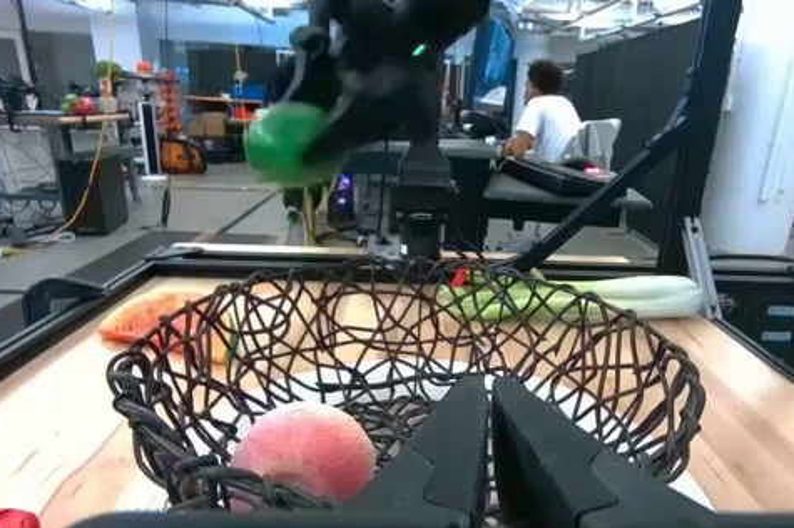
From the fingertips, how far forward (along the gripper axis) is the lime? Give it in cm. A rough figure will do. Answer: 33
Am I supposed to move up or down in my camera frame to point at the lime? Answer: up
From the wrist camera, does the lime show up left or right of the gripper? Answer: left
